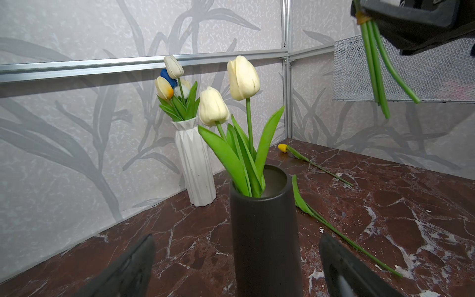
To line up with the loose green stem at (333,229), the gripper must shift right.
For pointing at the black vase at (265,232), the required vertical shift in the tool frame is down.
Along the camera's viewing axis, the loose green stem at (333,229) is 14 inches out.
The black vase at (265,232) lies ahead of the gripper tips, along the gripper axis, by 2 inches.
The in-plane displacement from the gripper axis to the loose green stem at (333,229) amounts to 8 inches to the right and 9 inches down.
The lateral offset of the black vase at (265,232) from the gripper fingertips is 1 inch to the right.
